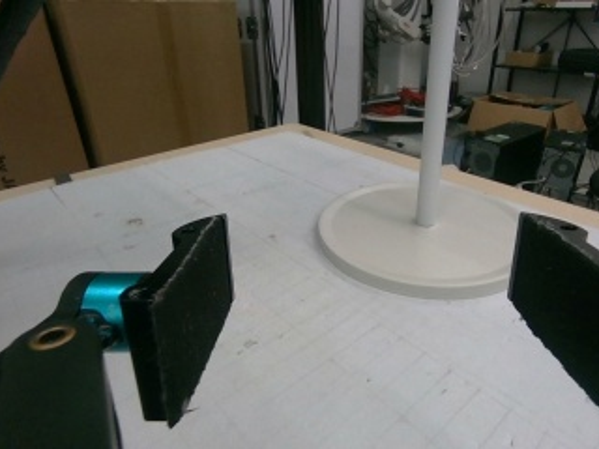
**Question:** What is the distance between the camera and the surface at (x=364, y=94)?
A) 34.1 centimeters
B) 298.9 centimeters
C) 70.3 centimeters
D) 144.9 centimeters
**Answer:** B

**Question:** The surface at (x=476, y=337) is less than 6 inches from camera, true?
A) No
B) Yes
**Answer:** A

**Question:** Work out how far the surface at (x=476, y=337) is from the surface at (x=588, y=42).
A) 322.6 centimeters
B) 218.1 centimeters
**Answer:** A

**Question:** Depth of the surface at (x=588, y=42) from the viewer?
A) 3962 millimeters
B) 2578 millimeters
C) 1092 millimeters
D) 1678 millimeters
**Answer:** B

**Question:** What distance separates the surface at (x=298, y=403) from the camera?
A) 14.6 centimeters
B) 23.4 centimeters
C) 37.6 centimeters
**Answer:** B

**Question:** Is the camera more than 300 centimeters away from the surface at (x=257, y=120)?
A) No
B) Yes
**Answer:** A

